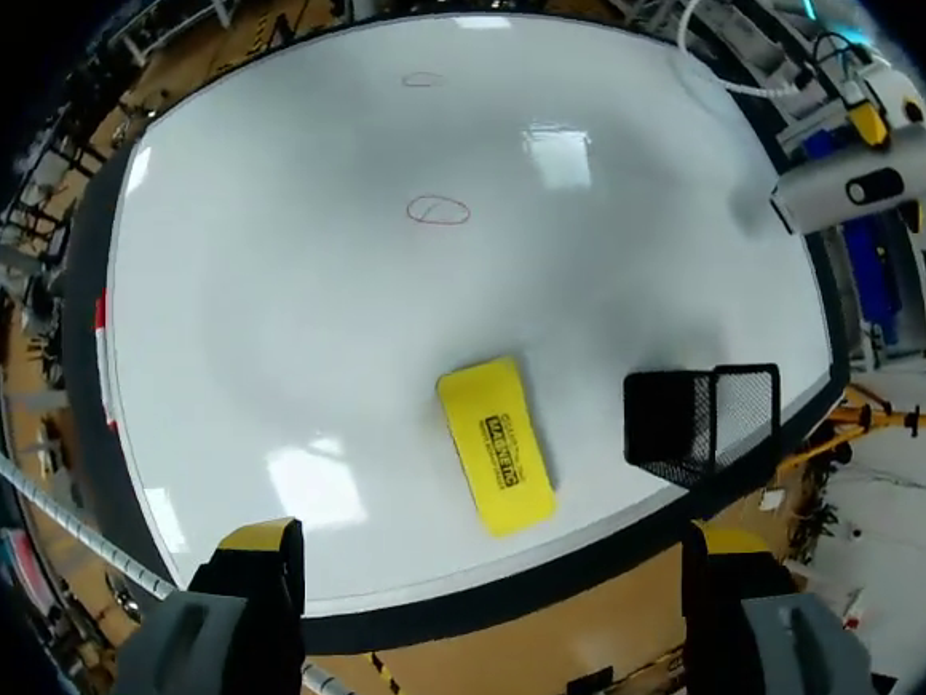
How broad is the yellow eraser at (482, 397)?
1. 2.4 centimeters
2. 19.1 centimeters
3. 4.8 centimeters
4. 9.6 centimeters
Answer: 3
